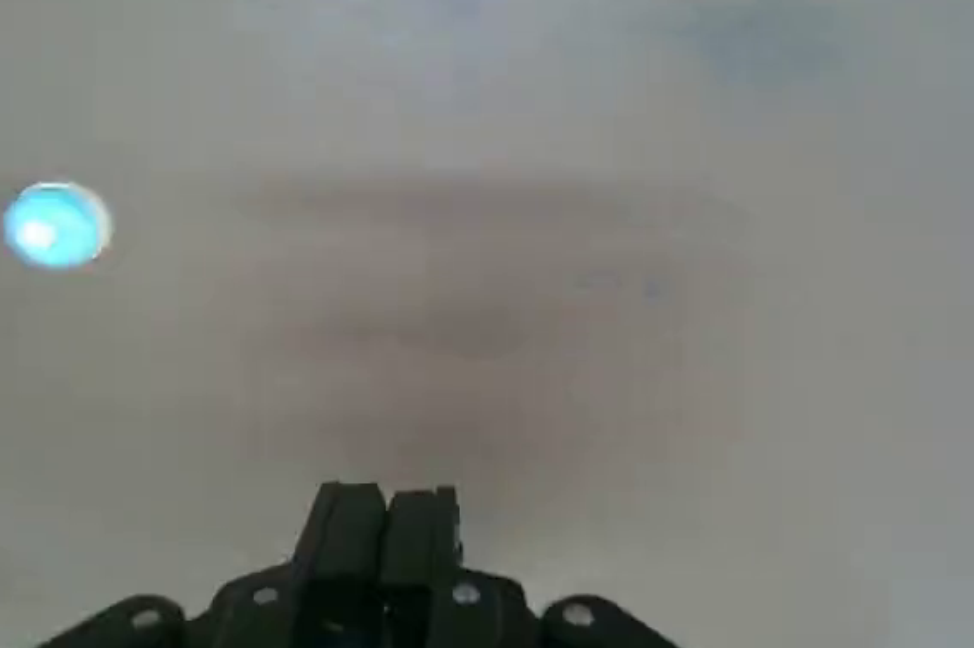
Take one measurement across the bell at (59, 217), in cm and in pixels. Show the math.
True size ≈ 6.4 cm
Opposite edges: (59, 182), (59, 268)
Size in the image = 268 - 182 = 86 px
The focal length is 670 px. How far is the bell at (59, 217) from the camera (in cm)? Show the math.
Distance from the camera = focal length * true size / size in the image = 670 * 6.4 / 86 = 49.9 cm
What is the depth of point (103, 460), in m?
0.568
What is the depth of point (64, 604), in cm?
62.1
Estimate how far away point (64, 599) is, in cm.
61.8
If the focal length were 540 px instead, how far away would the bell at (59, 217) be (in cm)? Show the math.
Distance from the camera = focal length * true size / size in the image = 540 * 6.4 / 86 = 40.2 cm
